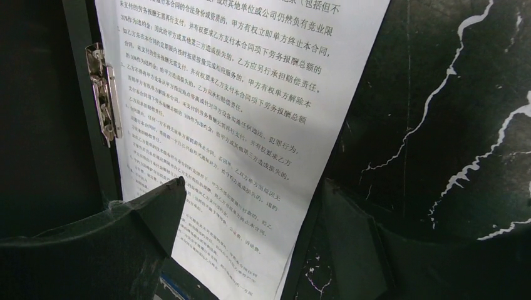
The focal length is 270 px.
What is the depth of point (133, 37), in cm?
19.9
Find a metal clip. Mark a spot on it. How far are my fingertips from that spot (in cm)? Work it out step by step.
Where the fingertips would meet: at (251, 185), depth ≈ 14.9 cm
Metal clip: at (100, 69), depth ≈ 24.1 cm
Forward = object depth - fingertip depth = 24.1 - 14.9 = 9.2 cm
Right of the fingertips ≈ -14.0 cm
Down from the fingertips ≈ -9.3 cm
Distance = sqrt(forward^2 + right^2 + down^2) = sqrt(9.2^2 + (-14.0)^2 + (-9.3)^2) = 19.2 cm
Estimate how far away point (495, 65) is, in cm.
9.4
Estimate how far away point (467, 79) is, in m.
0.100
